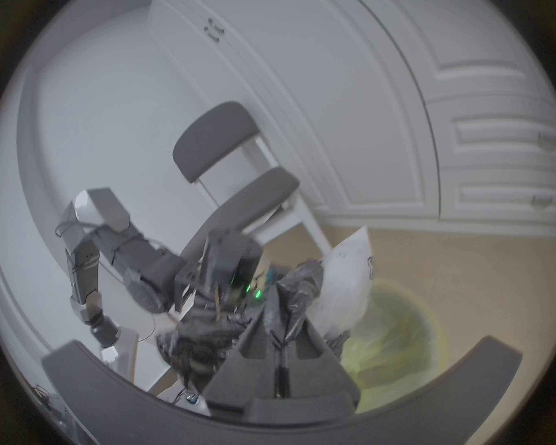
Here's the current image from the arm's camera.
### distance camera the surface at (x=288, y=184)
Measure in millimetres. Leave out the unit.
291

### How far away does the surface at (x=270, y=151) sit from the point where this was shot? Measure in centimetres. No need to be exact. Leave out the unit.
65

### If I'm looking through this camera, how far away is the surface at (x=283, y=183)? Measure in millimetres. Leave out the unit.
307

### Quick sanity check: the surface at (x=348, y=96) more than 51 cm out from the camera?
No

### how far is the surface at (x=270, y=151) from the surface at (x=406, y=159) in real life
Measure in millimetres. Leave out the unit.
534

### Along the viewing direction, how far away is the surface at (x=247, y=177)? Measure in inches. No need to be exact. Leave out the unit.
40

